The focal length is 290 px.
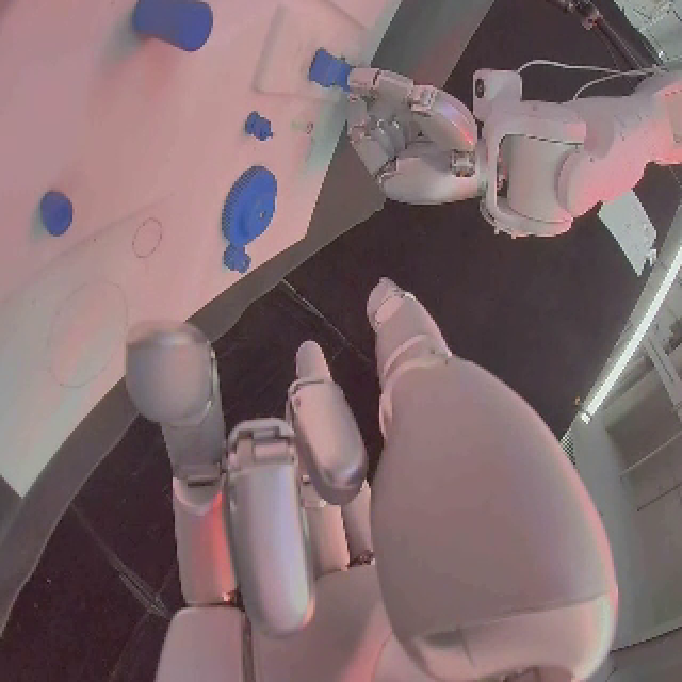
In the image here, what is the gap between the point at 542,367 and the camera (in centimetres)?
90.6

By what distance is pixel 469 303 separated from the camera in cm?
95.1

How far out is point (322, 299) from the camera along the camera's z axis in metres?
1.05

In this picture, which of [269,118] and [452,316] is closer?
[269,118]

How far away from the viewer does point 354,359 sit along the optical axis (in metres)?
1.02

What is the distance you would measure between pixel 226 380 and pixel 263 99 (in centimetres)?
71.3

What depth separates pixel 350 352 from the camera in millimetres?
1028

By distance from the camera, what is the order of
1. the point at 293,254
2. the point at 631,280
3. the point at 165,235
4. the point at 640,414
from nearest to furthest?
1. the point at 165,235
2. the point at 293,254
3. the point at 631,280
4. the point at 640,414

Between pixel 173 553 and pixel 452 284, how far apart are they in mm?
1034

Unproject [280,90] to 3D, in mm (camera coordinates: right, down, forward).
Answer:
(-52, -151, 192)

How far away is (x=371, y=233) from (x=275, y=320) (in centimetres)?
40.6

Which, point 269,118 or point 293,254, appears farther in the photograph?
point 293,254

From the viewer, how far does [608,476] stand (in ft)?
5.18

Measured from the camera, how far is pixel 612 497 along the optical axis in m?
1.48

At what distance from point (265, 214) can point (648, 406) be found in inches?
120.96

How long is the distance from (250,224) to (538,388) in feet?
3.57

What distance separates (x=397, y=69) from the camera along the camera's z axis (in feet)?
1.09

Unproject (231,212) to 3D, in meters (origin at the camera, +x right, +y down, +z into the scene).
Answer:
(-0.091, -0.085, 0.225)

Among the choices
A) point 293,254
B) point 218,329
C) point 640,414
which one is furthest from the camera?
point 640,414

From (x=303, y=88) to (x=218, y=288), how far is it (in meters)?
0.17

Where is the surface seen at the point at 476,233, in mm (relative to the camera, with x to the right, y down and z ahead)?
(461, -317, 918)

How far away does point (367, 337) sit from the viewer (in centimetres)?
102.7

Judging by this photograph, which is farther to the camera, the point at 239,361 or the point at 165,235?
the point at 239,361
